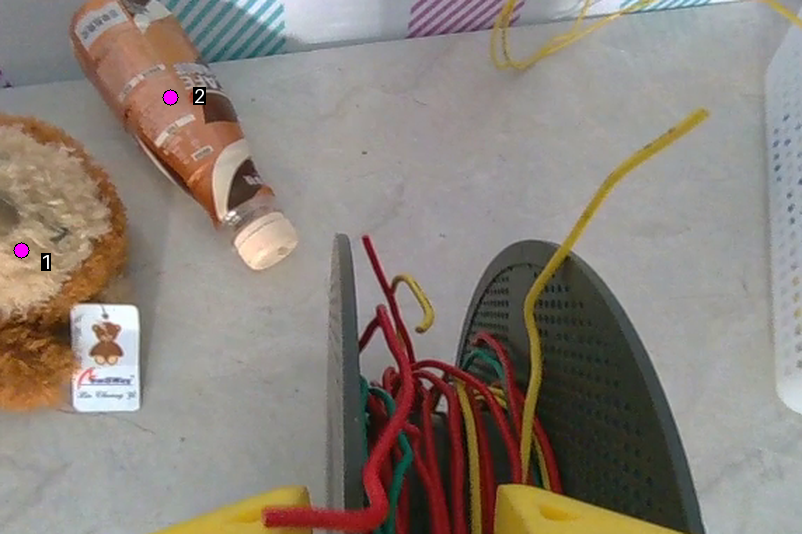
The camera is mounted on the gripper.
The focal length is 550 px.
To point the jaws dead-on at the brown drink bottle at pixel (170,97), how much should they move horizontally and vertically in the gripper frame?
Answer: 11.9 cm left, then 4.6 cm up
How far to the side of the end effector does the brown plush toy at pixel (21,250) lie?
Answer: 15.4 cm left
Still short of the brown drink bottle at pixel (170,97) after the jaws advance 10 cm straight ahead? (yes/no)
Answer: yes
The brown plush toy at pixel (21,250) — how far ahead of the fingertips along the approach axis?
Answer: 14.3 cm
